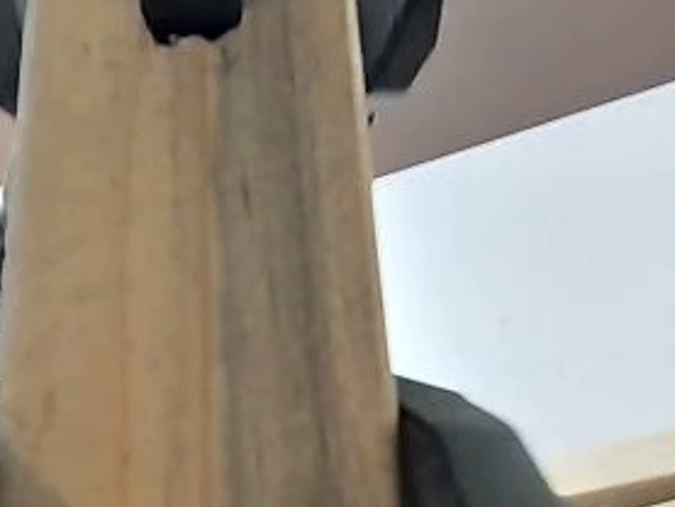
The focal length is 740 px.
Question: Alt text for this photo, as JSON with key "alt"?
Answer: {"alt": "Close-up of a wooden plank with black parts beside it and a pale surface behind"}

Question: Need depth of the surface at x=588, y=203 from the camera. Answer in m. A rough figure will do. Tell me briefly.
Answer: Around 0.64 metres.

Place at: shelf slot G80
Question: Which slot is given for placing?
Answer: The slot given is G80.

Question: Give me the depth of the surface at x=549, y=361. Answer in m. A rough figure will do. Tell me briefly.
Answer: Around 0.45 metres.

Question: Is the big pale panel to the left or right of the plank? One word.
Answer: Right

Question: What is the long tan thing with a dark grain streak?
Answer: It is a piece of wood, like a plank or beam.

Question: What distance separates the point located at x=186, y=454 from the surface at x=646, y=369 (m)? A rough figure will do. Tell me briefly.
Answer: ~0.39 metres

